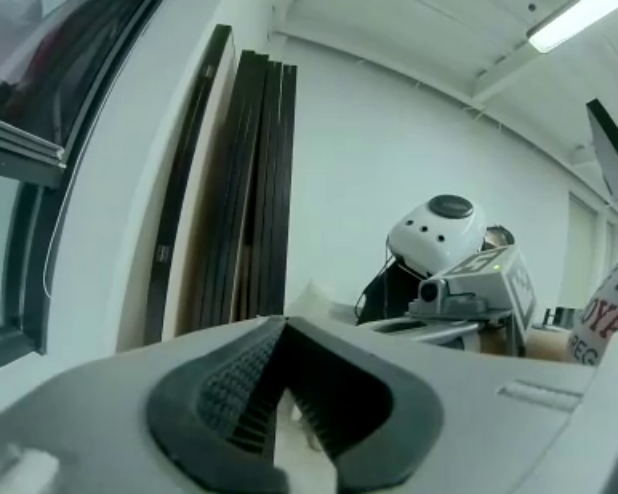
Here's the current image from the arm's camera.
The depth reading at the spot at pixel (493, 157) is 7 ft.
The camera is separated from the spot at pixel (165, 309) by 2 ft.
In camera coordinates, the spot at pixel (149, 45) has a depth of 2 ft.
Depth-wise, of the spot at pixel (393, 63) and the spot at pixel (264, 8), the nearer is the spot at pixel (264, 8).
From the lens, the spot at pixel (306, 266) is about 6 ft away.
